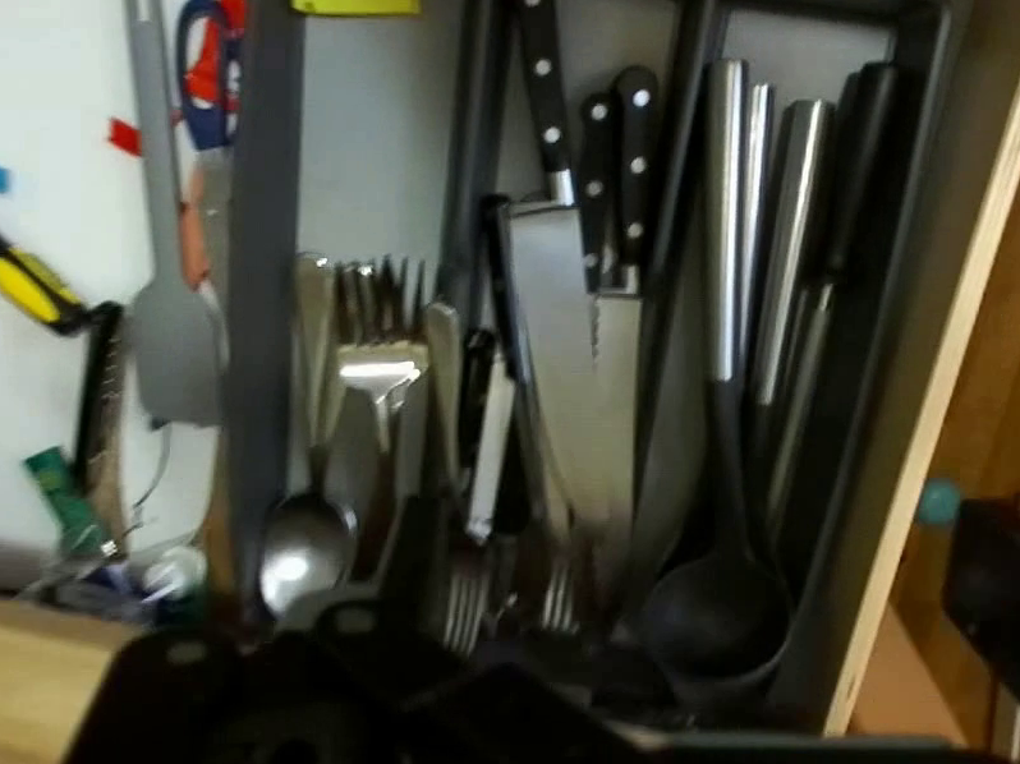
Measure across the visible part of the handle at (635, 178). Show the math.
Actual size ≈ 11.4 cm
Edges: (635, 65), (635, 290)
Apparent size = 290 - 65 = 225 px
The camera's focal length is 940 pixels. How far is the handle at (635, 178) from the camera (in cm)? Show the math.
Distance from the camera = focal length × actual size / apparent size = 940 × 11.4 / 225 = 47.6 cm
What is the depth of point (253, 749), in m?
0.11
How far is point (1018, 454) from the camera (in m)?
1.25
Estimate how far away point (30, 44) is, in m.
0.53
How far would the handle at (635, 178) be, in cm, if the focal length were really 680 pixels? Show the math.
Distance from the camera = focal length × actual size / apparent size = 680 × 11.4 / 225 = 34.5 cm
